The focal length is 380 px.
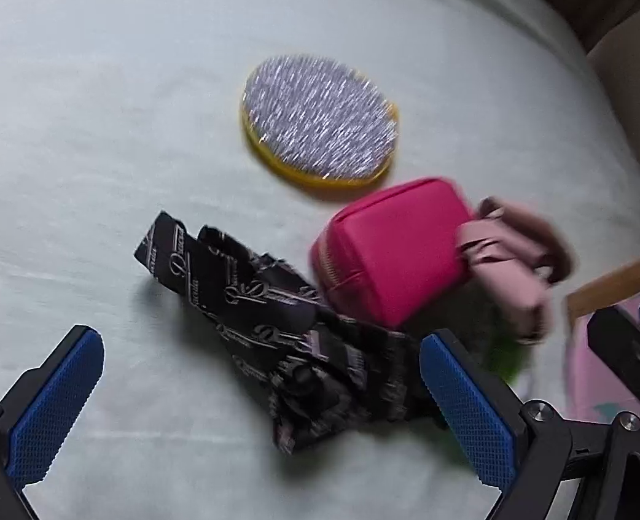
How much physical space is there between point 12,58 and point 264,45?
177 millimetres

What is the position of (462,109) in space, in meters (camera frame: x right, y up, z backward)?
(0.130, 0.129, -0.302)

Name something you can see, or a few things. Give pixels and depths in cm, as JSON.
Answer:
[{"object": "black patterned cloth", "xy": [263, 332], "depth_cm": 14.0}, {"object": "pouch", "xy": [392, 246], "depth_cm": 17.7}]

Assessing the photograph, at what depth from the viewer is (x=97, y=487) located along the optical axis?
0.119m

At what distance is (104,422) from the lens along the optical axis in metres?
0.131

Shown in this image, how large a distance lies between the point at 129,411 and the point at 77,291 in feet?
0.190

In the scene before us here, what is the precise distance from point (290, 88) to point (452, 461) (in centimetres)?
24.1

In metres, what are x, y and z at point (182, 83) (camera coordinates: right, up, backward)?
(-0.080, 0.106, -0.199)

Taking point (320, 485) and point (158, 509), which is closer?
point (158, 509)

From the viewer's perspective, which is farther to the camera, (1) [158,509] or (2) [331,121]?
(2) [331,121]

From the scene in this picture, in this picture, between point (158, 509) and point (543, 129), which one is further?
point (543, 129)

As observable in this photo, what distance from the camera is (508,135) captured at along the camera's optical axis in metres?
0.321

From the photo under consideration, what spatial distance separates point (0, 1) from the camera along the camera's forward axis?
16.0 cm

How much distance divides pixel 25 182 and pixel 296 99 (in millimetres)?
159

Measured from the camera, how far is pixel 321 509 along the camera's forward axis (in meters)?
0.155

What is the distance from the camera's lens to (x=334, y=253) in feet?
0.590

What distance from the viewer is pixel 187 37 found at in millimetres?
213

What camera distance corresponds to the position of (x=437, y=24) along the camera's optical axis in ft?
1.148
